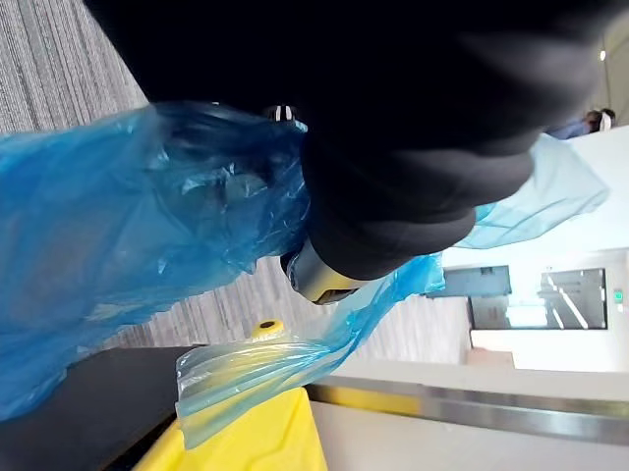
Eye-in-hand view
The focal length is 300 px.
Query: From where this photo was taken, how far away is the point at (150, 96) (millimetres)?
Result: It's 79 millimeters away.
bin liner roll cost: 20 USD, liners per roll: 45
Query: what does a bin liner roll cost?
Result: A bin liner roll costs 20 USD.
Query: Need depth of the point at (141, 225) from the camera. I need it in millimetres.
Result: The point at (141, 225) sits about 103 millimeters away.
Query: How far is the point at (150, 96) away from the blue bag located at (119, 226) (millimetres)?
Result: Roughly 48 millimeters.
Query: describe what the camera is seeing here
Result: A dark gripper is in front of translucent blue plastic, with a bright yellow object below, grey striped carpet behind, and an indoor space with white walls to the right.
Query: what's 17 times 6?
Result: 17 times 6 is 102.
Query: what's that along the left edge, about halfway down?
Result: That's translucent blue plastic, like a bag.
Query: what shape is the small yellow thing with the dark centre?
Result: It's roughly round, like a ring with a dark middle.
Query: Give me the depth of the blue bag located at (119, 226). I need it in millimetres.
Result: Looks like 104 millimeters.
